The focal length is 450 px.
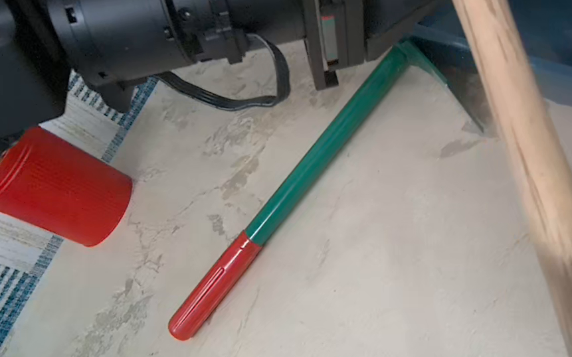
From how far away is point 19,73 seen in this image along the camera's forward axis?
0.18 m

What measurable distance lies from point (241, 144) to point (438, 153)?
0.27 m

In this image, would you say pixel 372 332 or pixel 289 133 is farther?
pixel 289 133

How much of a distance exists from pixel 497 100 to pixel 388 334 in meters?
0.21

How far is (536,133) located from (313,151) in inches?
11.41

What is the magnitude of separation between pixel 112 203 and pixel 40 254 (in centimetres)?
21.7

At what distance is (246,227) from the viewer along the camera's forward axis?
1.496ft

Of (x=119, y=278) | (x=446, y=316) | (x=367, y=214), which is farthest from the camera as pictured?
(x=119, y=278)

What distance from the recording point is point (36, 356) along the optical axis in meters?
0.64

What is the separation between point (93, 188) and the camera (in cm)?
63.7

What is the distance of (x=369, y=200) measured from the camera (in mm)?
404

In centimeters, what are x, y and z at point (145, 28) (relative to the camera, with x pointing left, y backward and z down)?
(5.7, -19.4, -5.9)

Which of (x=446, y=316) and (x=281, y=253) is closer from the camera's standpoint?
(x=446, y=316)

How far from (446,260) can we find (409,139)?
0.12 meters

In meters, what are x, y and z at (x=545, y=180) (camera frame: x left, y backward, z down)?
(-0.098, -0.156, 0.001)

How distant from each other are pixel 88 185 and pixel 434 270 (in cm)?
47.8

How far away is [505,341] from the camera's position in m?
0.28

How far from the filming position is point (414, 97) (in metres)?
0.42

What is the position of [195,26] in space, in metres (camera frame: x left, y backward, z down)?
(0.038, -0.201, -0.062)

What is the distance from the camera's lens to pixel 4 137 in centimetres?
19.3

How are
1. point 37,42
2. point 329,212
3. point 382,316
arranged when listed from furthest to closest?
point 329,212 → point 382,316 → point 37,42

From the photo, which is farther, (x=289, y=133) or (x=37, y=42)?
(x=289, y=133)

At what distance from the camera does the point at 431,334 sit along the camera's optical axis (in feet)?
1.03
